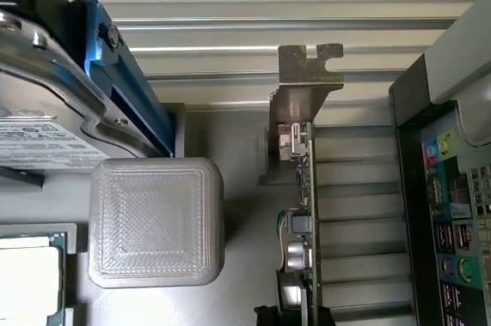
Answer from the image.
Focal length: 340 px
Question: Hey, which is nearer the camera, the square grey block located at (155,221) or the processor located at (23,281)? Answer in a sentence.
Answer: In the depth comparison of the square grey block located at (155,221) and the processor located at (23,281), the closer one is the square grey block.

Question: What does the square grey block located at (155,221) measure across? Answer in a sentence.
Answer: The square grey block located at (155,221) is roughly 2.9 cm across.

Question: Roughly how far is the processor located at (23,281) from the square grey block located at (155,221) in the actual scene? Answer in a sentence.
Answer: The segment joining the processor located at (23,281) and the square grey block located at (155,221) has a length of 16.3 cm.

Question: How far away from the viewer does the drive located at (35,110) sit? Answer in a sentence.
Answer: From the viewpoint of this photo, the drive located at (35,110) is 10.5 cm away.

